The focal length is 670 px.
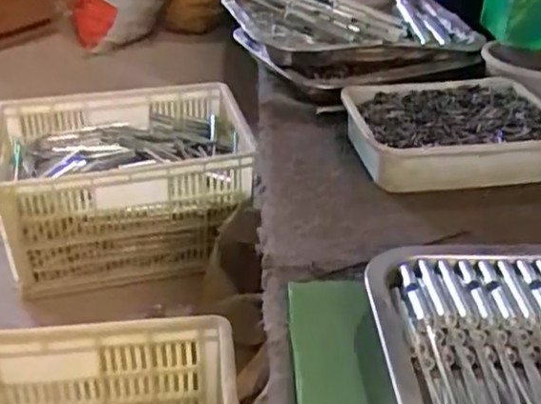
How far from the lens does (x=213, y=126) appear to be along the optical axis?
4.428 feet

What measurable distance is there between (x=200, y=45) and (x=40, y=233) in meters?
1.65

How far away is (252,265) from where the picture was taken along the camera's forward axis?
1231mm

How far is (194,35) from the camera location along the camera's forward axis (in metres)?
2.65

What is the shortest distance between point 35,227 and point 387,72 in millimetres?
705

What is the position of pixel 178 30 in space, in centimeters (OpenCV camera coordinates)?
(-37.2, -69.5, 271.9)

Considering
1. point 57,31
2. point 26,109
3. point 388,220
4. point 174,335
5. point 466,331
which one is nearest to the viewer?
point 466,331

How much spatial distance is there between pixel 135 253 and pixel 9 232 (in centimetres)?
22.5

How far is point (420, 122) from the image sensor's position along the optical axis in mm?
571

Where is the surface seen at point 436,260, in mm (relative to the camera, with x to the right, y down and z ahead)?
(103, 36, 418)

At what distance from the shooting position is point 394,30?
743 mm

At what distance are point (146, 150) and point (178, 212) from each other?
0.17 metres

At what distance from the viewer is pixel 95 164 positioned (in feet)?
3.98

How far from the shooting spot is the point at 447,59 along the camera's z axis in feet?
2.26

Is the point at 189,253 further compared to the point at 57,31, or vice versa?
the point at 57,31

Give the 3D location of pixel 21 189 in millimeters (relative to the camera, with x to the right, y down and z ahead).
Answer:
(-397, -21, 1065)

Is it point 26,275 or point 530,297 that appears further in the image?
point 26,275

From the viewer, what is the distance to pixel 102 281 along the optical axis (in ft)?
4.08

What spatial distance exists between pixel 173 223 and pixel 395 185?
0.73 meters

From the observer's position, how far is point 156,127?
1335 mm

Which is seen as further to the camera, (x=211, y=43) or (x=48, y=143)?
(x=211, y=43)

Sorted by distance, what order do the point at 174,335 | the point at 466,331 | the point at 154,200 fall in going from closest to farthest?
1. the point at 466,331
2. the point at 174,335
3. the point at 154,200

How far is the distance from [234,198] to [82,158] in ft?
0.95
